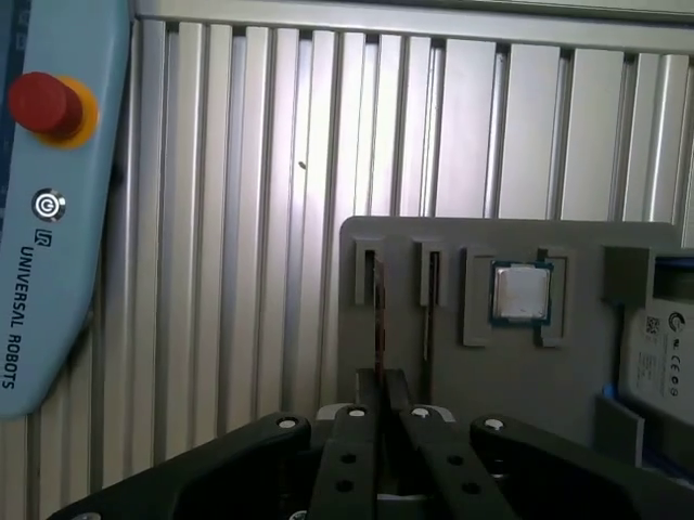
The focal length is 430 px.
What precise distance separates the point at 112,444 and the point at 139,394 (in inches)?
1.46

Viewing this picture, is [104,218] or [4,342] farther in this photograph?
[104,218]

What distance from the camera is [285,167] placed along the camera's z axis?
25.9 centimetres

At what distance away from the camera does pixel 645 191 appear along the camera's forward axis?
263 millimetres

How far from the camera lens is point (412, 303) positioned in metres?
0.26

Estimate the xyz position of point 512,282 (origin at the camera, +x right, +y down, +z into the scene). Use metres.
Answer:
(0.095, 0.010, 0.246)

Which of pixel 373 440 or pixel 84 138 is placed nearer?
pixel 373 440

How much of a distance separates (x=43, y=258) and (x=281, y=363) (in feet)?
0.47

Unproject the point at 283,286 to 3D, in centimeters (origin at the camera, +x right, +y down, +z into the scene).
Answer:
(-3.9, 1.3, 26.3)

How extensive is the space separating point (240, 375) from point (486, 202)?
7.31 inches

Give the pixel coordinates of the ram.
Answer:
(380, 309)

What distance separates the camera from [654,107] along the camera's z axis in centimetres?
26.0

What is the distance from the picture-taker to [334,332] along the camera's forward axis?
0.26 meters

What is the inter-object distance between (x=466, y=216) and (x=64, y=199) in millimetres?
225

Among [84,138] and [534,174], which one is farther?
[534,174]

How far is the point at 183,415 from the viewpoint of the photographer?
10.49 inches

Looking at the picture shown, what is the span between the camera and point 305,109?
0.842 ft

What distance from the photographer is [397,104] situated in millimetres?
257
